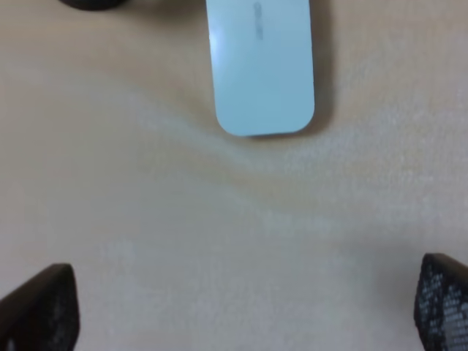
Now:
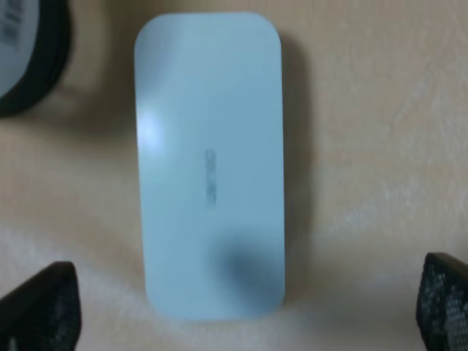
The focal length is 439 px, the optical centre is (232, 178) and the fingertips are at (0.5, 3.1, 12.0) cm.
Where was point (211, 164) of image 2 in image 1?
[259, 12]
